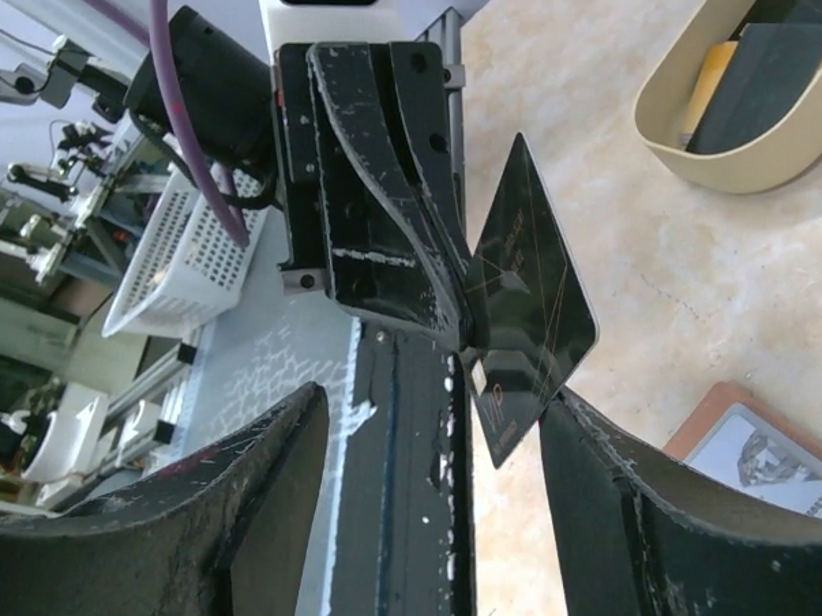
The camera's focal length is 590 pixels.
<question>What is the forward (approach-axis) distance from the jaw tips to the dark card seen at (526,295)? Report lengths in inches.</question>
<answer>About 0.6 in.</answer>
<question>How far left/right must the TCP travel to sit in line with the dark card seen at (526,295)? Report lengths in inches.</question>
<answer>0.9 in right.</answer>
